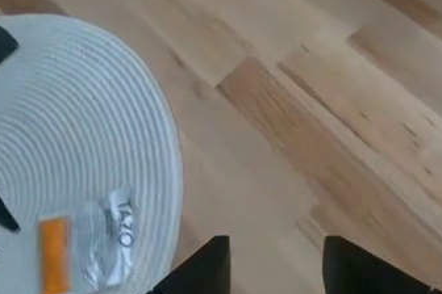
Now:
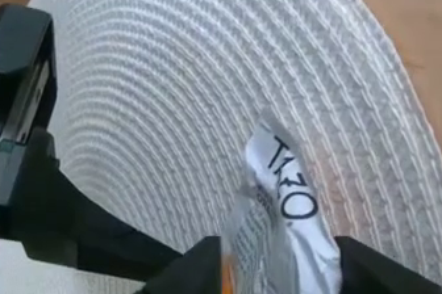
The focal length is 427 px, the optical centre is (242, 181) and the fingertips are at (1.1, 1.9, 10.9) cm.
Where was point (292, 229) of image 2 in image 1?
[120, 250]
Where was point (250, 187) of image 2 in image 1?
[104, 205]
